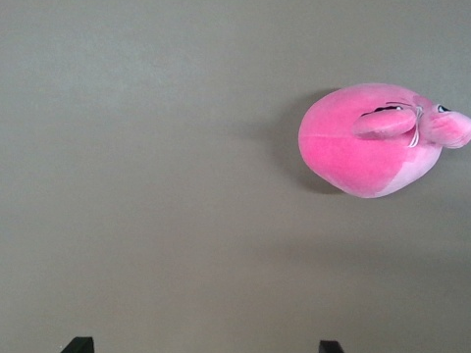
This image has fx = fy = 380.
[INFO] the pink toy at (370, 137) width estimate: 172 mm
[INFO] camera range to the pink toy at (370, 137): 428 mm
